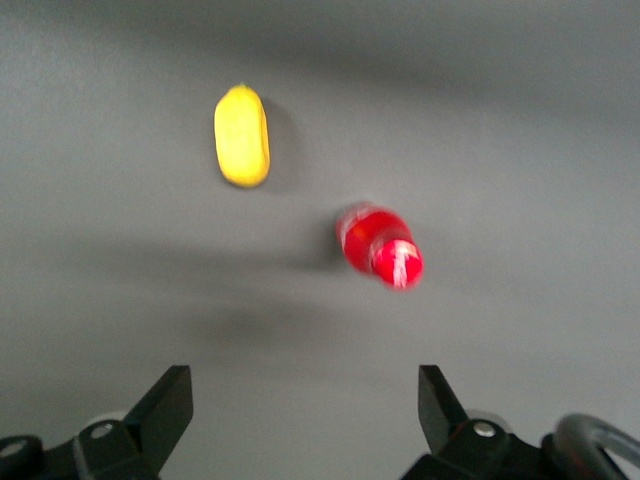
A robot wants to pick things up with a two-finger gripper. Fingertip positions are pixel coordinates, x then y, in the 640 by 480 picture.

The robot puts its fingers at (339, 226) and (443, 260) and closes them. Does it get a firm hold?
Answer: Yes

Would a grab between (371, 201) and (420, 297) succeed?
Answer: Yes

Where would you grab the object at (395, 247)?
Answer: [[380, 298], [384, 207]]

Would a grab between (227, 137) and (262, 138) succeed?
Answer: No

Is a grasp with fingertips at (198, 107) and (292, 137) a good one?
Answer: Yes

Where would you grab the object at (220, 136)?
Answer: [[209, 138], [280, 137]]

